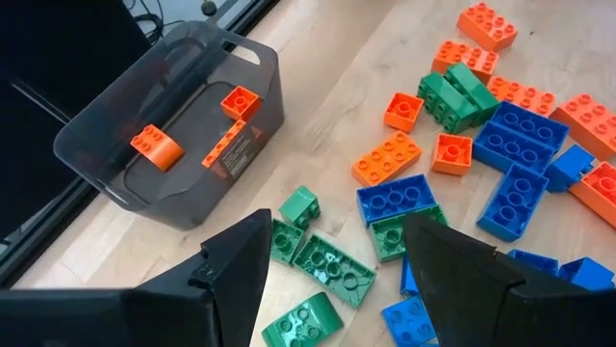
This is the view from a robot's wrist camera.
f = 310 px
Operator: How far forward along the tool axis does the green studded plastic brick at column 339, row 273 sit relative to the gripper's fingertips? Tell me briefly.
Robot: Approximately 12.7cm.
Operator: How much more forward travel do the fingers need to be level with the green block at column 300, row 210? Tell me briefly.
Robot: 15.9cm more.
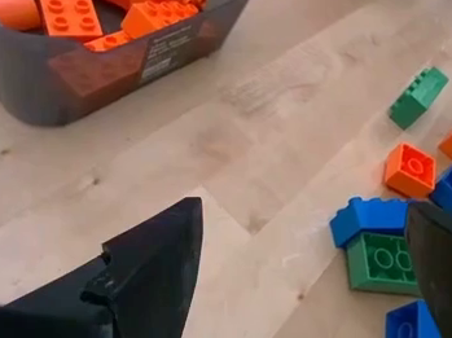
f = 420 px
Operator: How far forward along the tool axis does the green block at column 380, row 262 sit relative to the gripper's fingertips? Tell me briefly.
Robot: Approximately 13.5cm.
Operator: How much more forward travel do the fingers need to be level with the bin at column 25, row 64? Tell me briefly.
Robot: 10.6cm more.
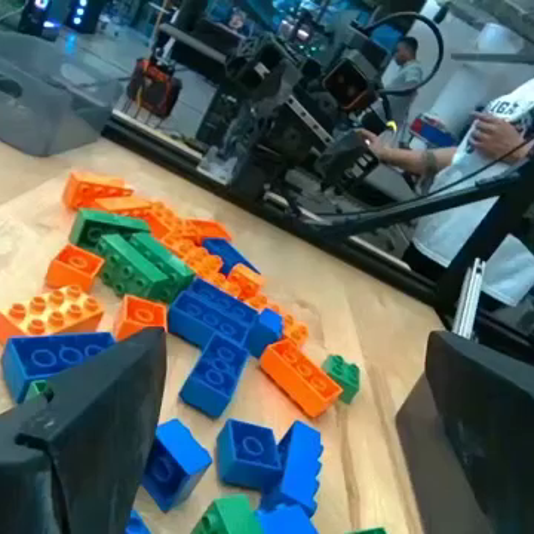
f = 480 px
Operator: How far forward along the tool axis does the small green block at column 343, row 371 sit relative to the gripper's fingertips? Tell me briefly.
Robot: Approximately 28.1cm.
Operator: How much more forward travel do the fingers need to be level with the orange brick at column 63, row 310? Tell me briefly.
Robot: 19.3cm more.
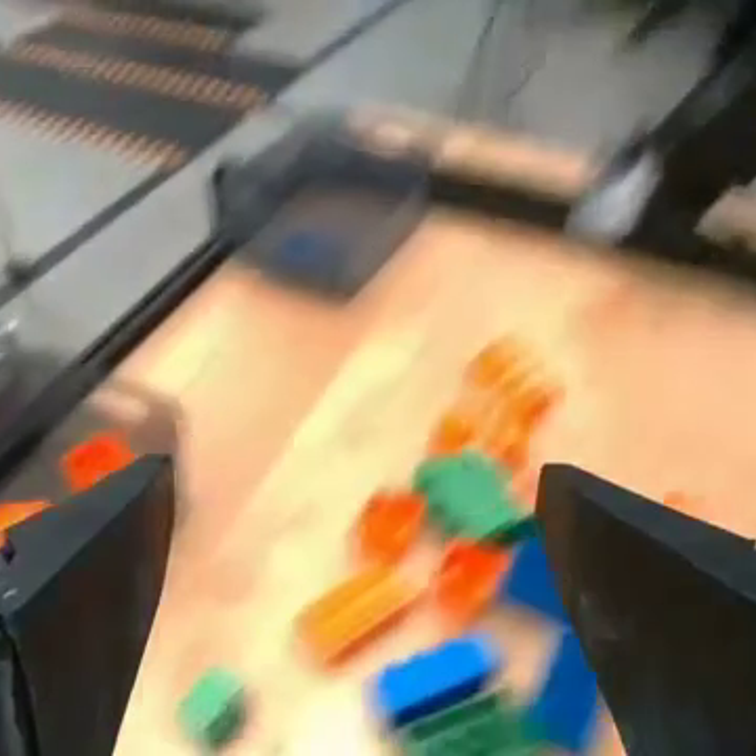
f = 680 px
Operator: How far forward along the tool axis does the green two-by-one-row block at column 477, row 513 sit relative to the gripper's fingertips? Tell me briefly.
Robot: Approximately 26.4cm.
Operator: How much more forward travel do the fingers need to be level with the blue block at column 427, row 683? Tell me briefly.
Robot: 17.4cm more.
